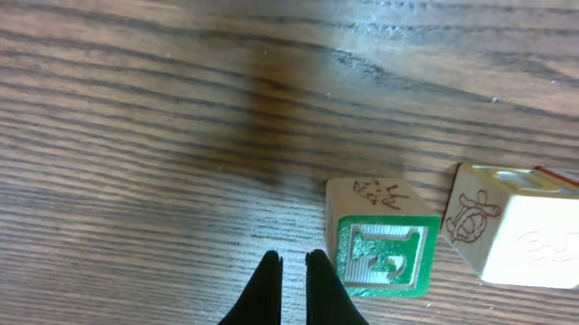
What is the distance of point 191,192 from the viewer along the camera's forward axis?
116mm

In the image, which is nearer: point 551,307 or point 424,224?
point 424,224

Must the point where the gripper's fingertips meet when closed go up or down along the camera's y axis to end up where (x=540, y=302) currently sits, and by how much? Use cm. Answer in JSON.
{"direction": "down", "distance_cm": 2.8}

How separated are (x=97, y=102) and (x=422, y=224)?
11.7cm

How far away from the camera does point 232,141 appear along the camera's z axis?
0.109 meters

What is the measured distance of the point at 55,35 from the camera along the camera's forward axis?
3.87 inches

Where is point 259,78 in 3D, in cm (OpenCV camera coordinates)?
(-1.1, -2.9, 10.2)

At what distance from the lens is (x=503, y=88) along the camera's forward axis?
0.101 meters

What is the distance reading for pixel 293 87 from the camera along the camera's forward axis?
10.2 cm

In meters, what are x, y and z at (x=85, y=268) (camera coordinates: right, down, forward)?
(-0.090, 0.046, 0.128)

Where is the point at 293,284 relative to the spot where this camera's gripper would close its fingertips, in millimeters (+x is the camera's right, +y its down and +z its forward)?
(2, 20, 33)

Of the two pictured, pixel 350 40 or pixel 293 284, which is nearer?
pixel 350 40

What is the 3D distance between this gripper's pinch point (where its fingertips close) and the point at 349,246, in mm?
22

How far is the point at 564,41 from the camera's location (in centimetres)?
9.6

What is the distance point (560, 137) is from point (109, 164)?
0.553 feet

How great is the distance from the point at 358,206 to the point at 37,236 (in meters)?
0.133

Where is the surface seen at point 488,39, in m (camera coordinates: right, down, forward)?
(0.066, -0.041, 0.096)

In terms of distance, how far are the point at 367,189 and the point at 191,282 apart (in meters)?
0.087

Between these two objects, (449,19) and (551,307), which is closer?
(449,19)

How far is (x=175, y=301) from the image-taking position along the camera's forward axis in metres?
0.133

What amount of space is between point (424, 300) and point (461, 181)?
2.33 inches

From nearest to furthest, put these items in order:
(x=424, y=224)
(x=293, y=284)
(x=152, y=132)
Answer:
(x=424, y=224) < (x=152, y=132) < (x=293, y=284)

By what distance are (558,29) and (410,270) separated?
0.301ft

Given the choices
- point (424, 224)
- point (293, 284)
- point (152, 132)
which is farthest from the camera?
point (293, 284)

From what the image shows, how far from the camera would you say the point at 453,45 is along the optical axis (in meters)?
0.097

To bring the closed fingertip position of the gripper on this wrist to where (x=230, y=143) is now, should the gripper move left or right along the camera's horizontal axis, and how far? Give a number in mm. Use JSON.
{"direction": "left", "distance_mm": 21}

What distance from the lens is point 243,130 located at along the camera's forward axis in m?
0.107
